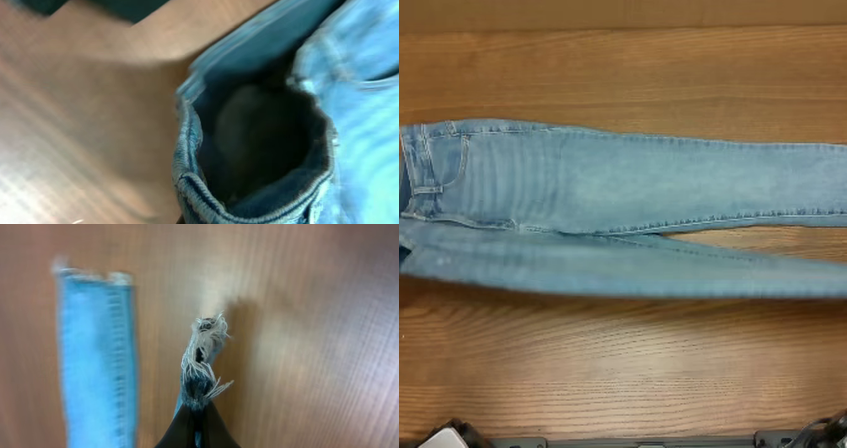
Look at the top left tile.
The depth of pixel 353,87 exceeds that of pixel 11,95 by six centimetres.
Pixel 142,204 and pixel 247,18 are seventeen centimetres apart.
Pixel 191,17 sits twenty-one centimetres from the camera.
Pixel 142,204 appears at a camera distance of twenty-two centimetres.
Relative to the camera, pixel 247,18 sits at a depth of twenty-two centimetres.
